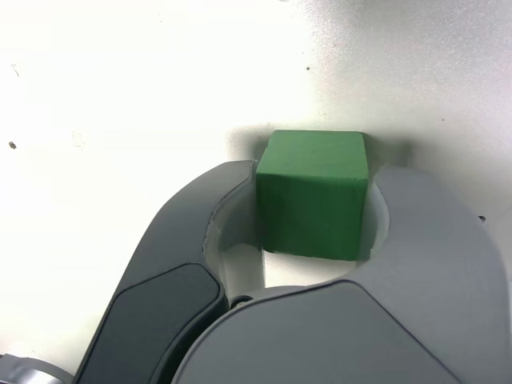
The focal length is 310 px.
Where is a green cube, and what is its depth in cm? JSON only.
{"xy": [312, 172], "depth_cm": 10.5}
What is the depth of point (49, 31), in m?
0.140
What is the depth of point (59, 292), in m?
0.279
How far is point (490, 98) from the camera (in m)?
0.114
